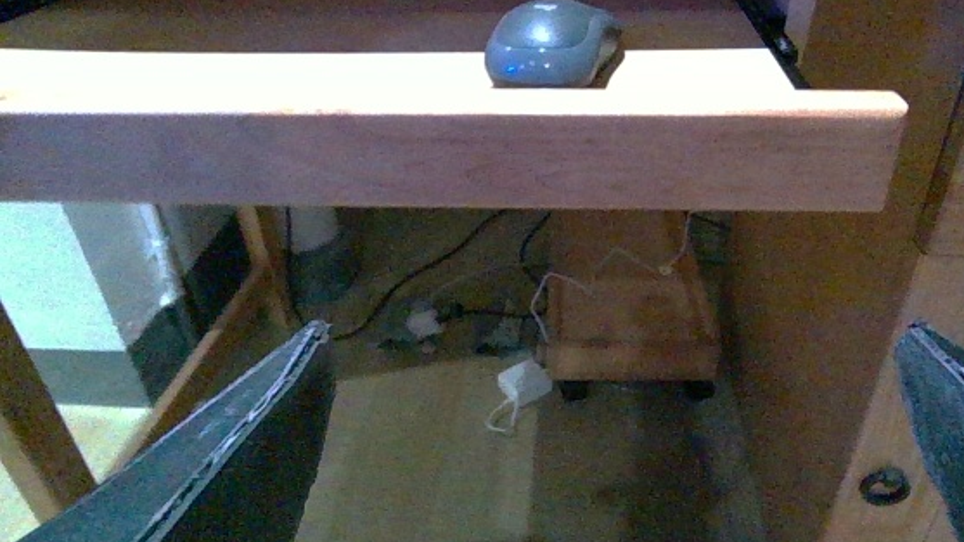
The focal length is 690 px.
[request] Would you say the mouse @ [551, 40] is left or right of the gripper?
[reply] left
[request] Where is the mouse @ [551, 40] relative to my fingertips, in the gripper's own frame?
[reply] Left 0.010 m, down 0.024 m and forward 0.224 m
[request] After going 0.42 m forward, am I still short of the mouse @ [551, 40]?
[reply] No
